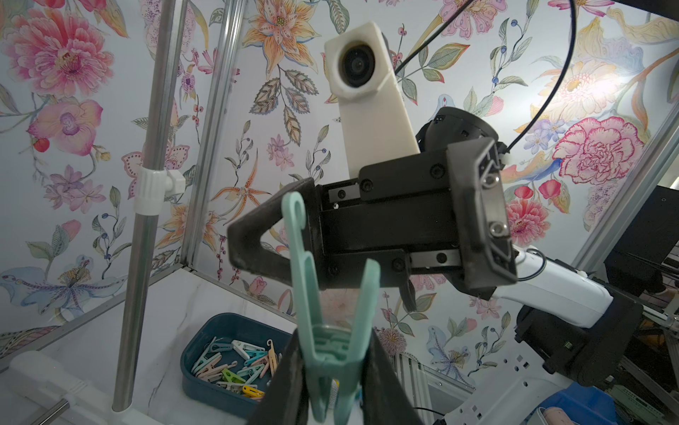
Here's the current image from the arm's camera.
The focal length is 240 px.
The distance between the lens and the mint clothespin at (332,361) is 2.7 inches.
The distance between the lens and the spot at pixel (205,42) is 23.2 inches.
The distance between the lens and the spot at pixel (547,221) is 23.2 inches.
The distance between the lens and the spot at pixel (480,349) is 27.0 inches.
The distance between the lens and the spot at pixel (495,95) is 22.0 inches.
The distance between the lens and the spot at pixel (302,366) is 3.0 inches.
